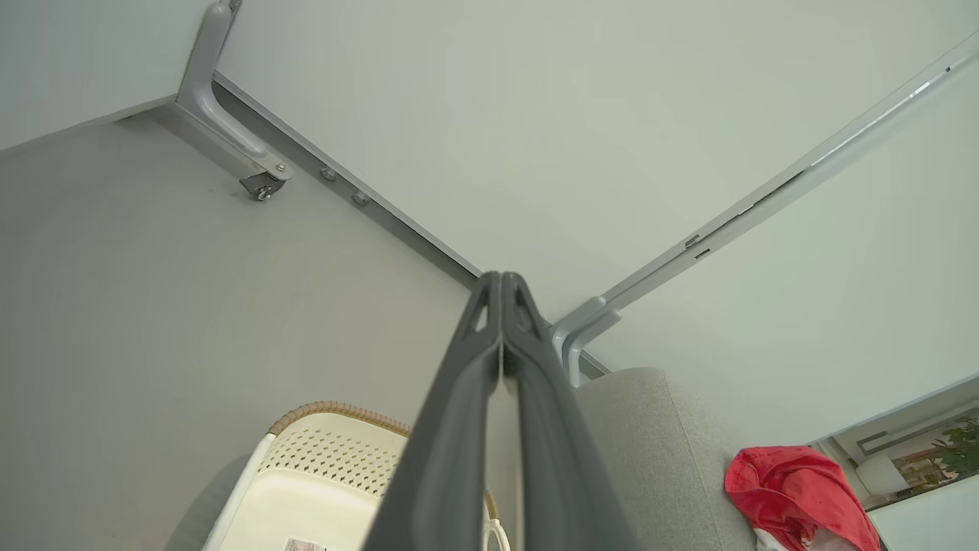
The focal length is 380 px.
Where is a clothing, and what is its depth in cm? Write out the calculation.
Location: (796, 501)
Edges: (729, 498), (857, 498)
Apparent size = 857 - 729 = 128 px
True size: about 15.8 cm
Depth = focal length * true size / apparent size = 380 * 15.8 / 128 = 46.9 cm
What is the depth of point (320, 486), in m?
0.475
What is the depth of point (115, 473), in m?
0.378
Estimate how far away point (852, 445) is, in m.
3.662
